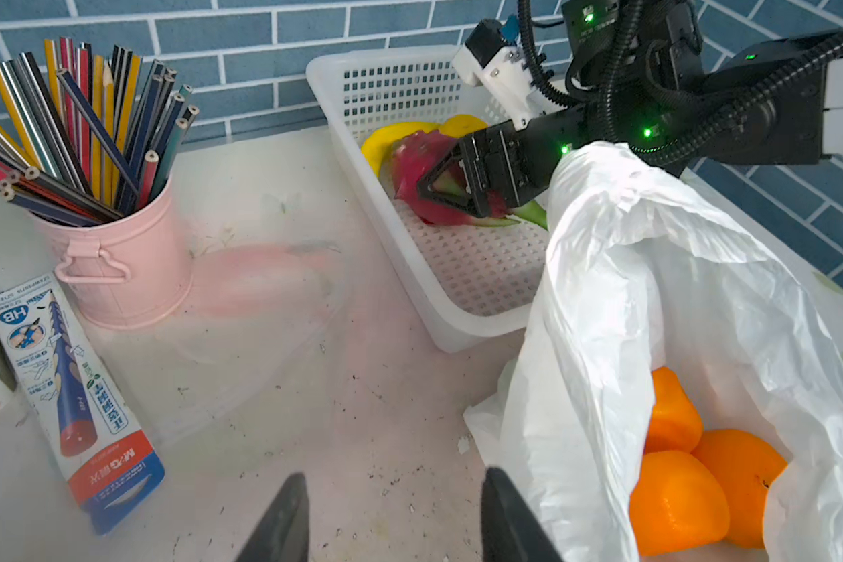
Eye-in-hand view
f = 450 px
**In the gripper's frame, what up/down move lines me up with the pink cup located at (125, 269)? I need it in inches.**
Down 3.1 in.

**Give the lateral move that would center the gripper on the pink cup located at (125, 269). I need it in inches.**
Left 7.3 in.

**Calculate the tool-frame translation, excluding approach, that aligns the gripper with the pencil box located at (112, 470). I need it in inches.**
Left 7.1 in, then down 6.8 in.

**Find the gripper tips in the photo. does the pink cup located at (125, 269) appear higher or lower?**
Higher.

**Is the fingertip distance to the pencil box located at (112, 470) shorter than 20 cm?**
No.

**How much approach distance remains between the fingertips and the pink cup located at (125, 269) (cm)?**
21.5 cm.

